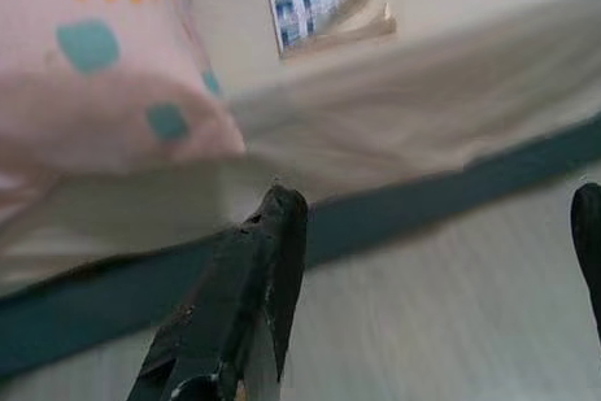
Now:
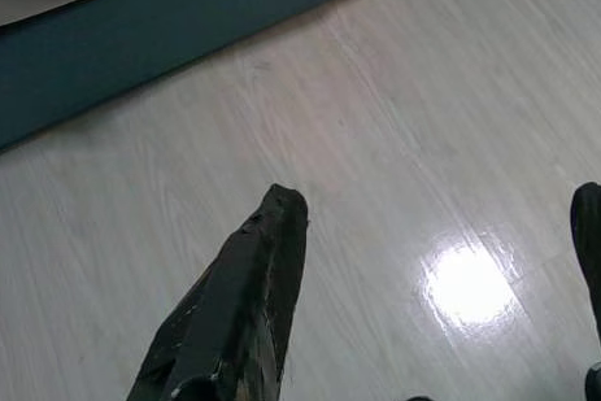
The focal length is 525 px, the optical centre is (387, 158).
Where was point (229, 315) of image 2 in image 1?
on the gripper
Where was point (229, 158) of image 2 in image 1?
[337, 360]
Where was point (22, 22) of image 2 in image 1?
[197, 238]
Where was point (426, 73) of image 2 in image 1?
[527, 298]
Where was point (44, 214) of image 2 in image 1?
hidden
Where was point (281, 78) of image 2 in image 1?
[391, 287]
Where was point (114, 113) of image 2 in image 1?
hidden
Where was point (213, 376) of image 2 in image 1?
on the gripper
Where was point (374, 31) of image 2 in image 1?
[480, 251]
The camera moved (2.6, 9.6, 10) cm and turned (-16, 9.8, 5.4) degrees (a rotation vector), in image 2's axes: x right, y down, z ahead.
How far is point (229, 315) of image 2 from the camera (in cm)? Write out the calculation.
Match in image 1: it moves with the camera, so can't triangulate
Estimated depth ≈ 6.9 cm
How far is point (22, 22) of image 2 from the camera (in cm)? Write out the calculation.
Match in image 1: (197, 238)
Lens distortion: too large to triangulate
Estimated depth ≈ 57.2 cm
